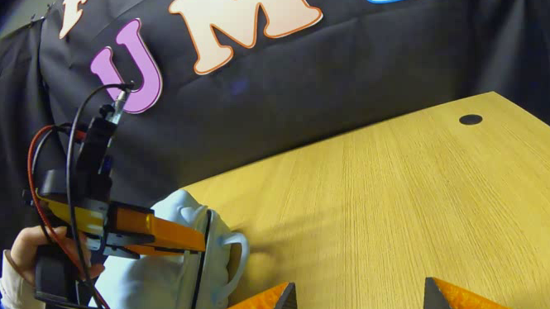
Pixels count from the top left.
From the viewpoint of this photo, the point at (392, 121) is 65.6 cm away.
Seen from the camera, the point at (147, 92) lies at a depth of 76.2 cm.
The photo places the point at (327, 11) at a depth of 57.4 cm.
